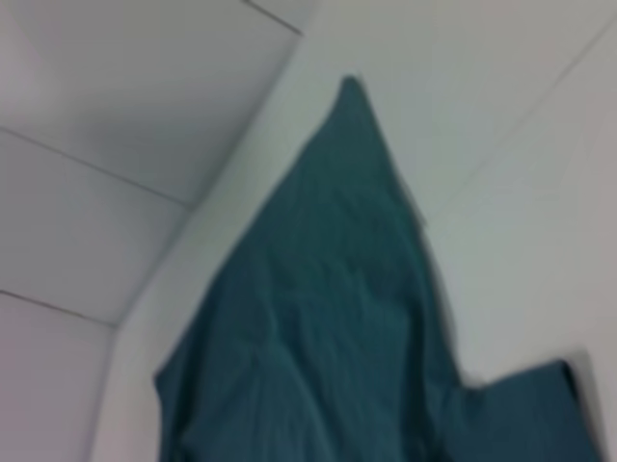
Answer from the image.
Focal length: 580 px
Depth to the shirt @ (328, 319), please. No need to be exact. Answer in a sentence. Answer: Seen from the camera, the shirt @ (328, 319) lies at a depth of 50 centimetres.
Depth reading at the surface at (413, 100)? No need to be exact. Answer in a sentence. Answer: The scene depth at the surface at (413, 100) is 52 centimetres.
How much farther than the surface at (286, 282) is the surface at (86, 234) from the camera? No need to be exact. Answer in a sentence. Answer: The surface at (86, 234) is more remote from the camera than the surface at (286, 282) by 54 centimetres.
How long would a straight line from the shirt @ (328, 319) to the surface at (231, 430) be? No need to be exact. Answer in a sentence. Answer: The direct distance between the shirt @ (328, 319) and the surface at (231, 430) works out to 18 centimetres.
